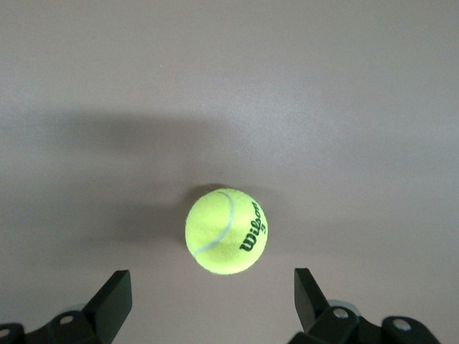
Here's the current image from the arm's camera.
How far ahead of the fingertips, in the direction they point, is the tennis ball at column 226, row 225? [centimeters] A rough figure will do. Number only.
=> 4
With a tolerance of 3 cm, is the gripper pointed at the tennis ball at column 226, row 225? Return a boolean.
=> True
